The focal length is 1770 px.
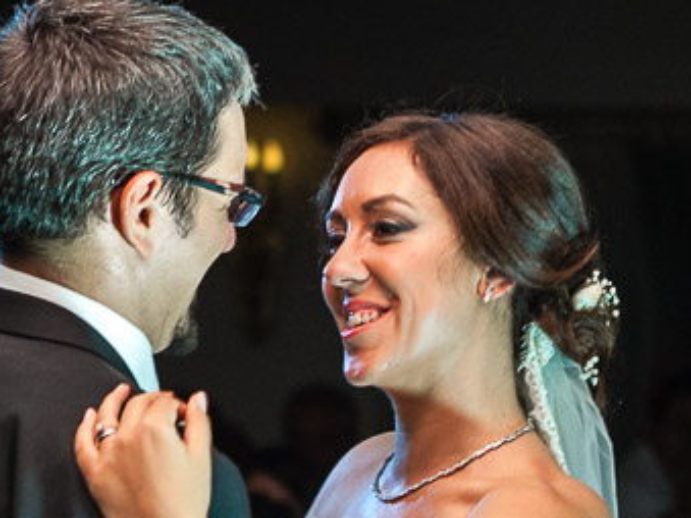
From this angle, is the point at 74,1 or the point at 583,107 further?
the point at 583,107

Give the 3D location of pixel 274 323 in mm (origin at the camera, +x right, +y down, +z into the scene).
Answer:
(-325, 298, 8240)

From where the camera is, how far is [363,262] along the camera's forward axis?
2198 mm

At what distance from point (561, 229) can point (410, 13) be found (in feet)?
18.8

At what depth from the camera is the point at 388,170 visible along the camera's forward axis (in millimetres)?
2250

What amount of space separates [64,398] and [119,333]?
0.43 feet

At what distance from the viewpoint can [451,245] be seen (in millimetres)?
2210

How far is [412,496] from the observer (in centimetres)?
221

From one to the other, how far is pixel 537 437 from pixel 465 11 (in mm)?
5829

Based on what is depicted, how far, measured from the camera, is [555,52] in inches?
312

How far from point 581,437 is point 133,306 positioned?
2.66ft

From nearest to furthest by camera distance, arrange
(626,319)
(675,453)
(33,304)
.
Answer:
(33,304) → (675,453) → (626,319)

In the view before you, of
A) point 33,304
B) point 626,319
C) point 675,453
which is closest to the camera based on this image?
point 33,304

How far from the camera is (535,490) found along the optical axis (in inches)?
78.9

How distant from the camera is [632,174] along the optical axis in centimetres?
809

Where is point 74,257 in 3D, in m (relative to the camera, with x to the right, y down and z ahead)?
(-0.25, 0.00, 1.67)

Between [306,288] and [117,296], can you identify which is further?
[306,288]

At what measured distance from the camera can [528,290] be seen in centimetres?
228

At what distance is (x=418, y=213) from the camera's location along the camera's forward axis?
2.22m

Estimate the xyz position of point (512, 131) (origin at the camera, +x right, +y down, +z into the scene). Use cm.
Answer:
(21, -16, 228)

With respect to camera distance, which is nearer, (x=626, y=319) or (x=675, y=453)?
(x=675, y=453)

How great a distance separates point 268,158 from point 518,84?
1153 mm

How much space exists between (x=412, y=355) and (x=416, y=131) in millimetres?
297
